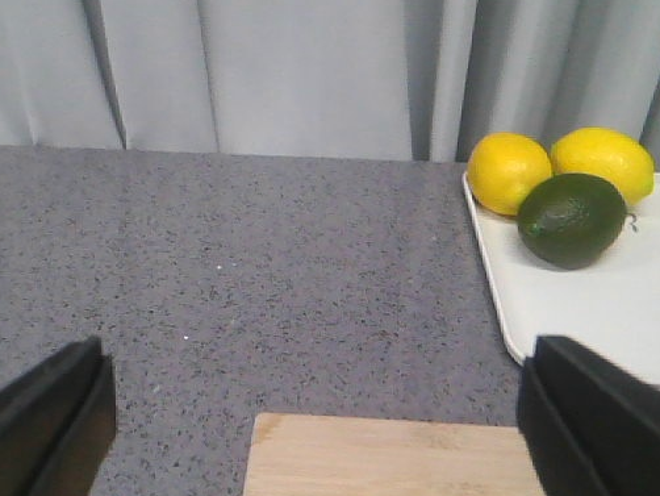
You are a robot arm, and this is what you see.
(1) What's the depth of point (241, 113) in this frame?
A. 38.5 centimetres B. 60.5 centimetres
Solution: B. 60.5 centimetres
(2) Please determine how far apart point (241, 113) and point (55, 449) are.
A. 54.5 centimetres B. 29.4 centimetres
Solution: A. 54.5 centimetres
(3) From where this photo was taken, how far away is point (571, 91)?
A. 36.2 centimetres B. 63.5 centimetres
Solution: B. 63.5 centimetres
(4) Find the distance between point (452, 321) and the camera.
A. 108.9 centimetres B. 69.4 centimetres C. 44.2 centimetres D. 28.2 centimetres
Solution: C. 44.2 centimetres
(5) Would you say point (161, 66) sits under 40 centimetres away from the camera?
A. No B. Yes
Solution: A. No
